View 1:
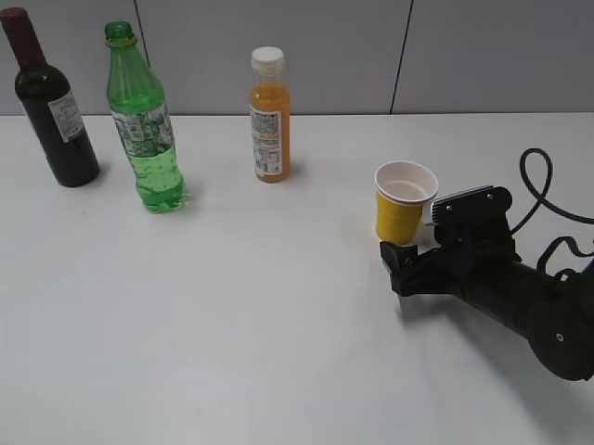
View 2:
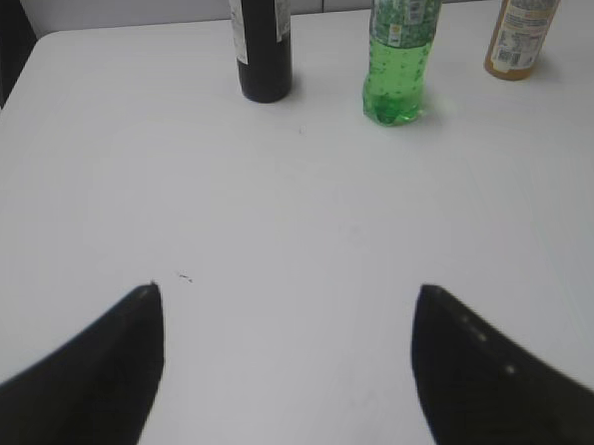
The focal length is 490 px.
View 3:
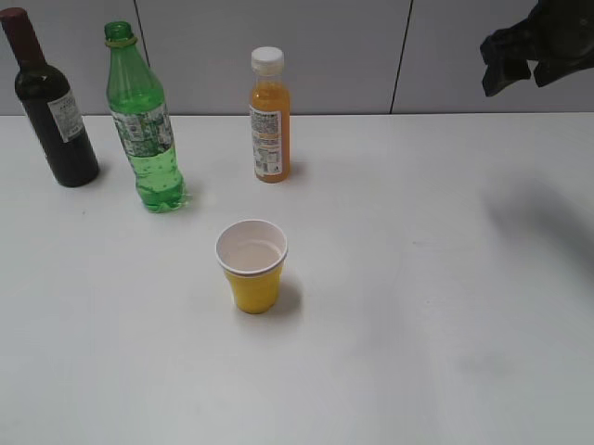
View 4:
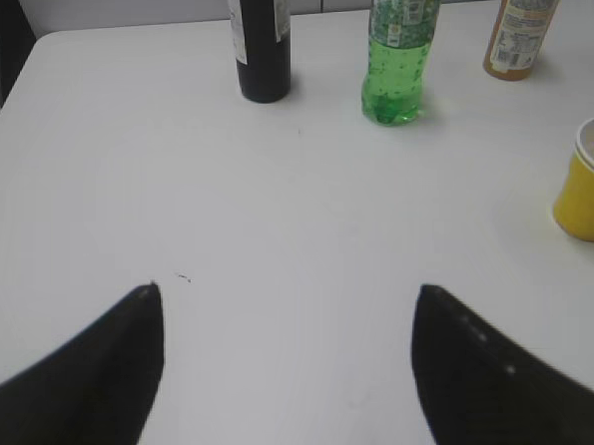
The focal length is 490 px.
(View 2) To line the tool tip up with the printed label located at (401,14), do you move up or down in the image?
up
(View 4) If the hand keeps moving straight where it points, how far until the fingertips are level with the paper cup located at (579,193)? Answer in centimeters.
23.8
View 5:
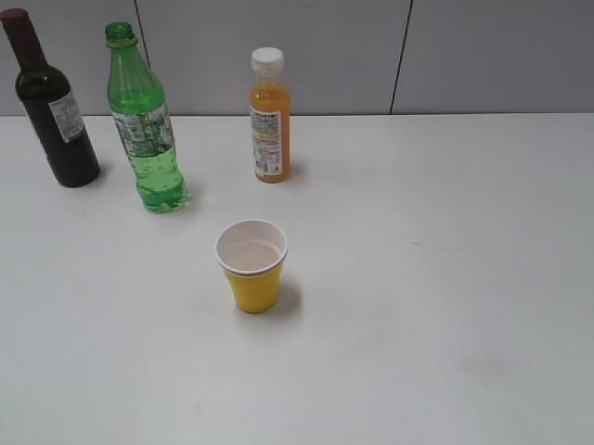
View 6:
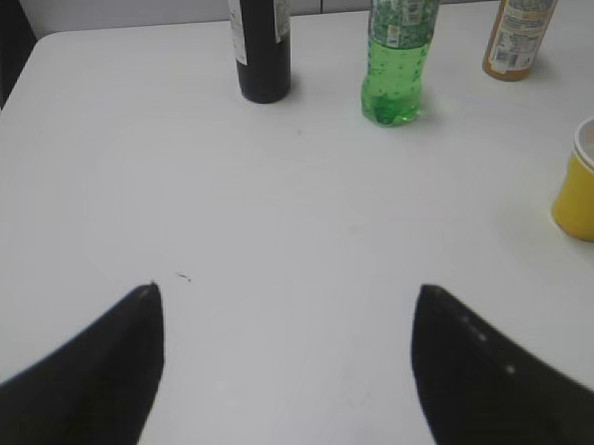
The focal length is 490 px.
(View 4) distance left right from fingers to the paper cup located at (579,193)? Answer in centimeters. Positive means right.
21.7
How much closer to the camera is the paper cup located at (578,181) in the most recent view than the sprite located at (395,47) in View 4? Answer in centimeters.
6.8
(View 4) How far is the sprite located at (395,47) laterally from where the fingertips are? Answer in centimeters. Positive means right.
9.7
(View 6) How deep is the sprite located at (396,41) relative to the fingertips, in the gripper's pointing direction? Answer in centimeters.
33.9
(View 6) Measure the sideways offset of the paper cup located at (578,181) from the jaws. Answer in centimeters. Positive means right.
21.4
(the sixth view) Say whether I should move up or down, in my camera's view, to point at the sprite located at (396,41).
up
